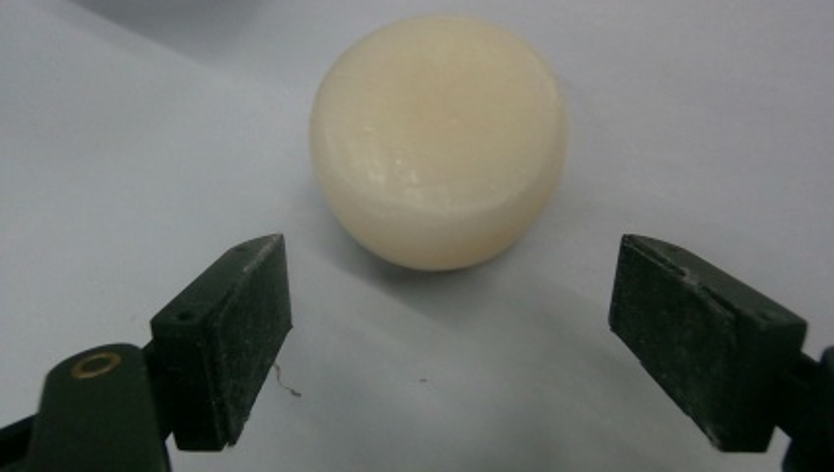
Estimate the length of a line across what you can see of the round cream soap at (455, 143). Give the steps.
Actual size: about 6.1 cm
Edges: (309, 143), (565, 143)
Apparent size = 565 - 309 = 256 px
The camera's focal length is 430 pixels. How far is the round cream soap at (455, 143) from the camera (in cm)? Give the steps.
Depth = focal length * actual size / apparent size = 430 * 6.1 / 256 = 10.2 cm
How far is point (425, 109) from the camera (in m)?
0.100
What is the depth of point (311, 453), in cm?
11.2
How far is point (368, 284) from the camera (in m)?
0.124
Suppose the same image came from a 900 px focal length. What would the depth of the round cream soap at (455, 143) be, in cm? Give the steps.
Depth = focal length * actual size / apparent size = 900 * 6.1 / 256 = 21.4 cm
